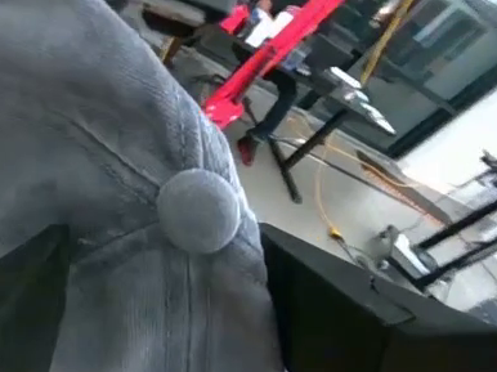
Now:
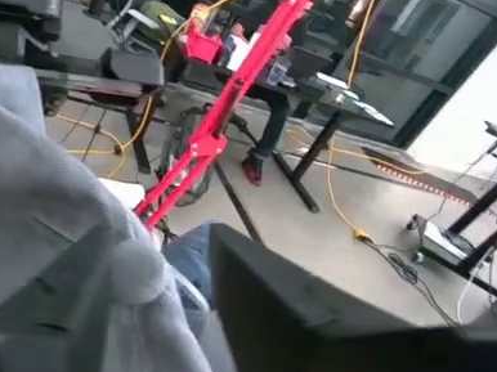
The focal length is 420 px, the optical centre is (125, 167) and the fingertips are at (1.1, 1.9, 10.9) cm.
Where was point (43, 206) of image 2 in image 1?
[81, 105]
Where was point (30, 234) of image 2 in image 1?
[62, 138]
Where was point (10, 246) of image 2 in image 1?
[37, 149]
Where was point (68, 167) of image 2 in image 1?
[127, 54]
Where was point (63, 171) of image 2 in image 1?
[118, 58]
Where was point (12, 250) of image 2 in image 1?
[39, 155]
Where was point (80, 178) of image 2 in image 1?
[140, 70]
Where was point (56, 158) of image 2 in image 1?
[112, 40]
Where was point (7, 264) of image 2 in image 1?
[30, 167]
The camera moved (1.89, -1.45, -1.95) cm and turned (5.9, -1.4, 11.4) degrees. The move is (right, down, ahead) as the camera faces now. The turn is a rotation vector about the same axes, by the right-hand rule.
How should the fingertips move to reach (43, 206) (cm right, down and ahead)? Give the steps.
Same point in image 1: (81, 105)
Lens distortion: small
Corrected for the turn = (81, 105) rotated by (-5.9, 1.4, -11.4) degrees = (85, 157)
Disparity in y = 157 − 206 = -49 px
Pixels from centre = 157 − 167 = -10 px
Depth = (focal length × move down − pixels from centre × move ahead) / disparity = (420 × (-1.45) − (-10) × (-1.95)) / (-49) = (-609 − 19.5) / (-49) = -628.5 / (-49) = 12.8 cm
Right of the camera = (x − centre x) × depth / focal length = (43 − 125) × 12.8 / 420 = -2.5 cm
Down from the camera = (y − centre y) × depth / focal length = (206 − 167) × 12.8 / 420 = 1.2 cm
From the fingertips = (right, down, depth) − fingertips = (-2.5, 1.2, 12.8) − (1.1, 1.9, 10.9) = (-3.6, -0.7, 1.9) cm
Between the fingers? no
